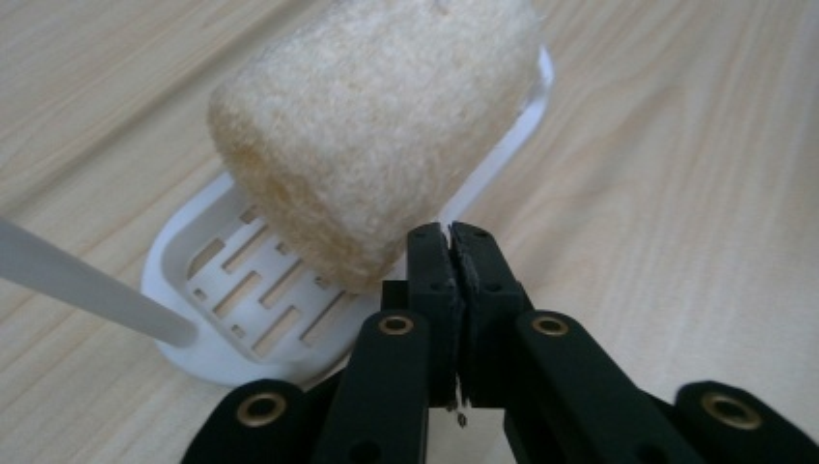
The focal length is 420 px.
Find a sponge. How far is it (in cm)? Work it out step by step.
Pixel: (360, 118)
Opposite edges: (297, 32), (466, 173)
Apparent size = sqrt((466 - 297)^2 + (173 - 32)^2) = 220 px
Physical size: about 5.4 cm
Depth = focal length * physical size / apparent size = 420 * 5.4 / 220 = 10.3 cm
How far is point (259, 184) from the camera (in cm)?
10.7
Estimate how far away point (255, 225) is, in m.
0.144
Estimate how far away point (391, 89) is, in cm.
10.0
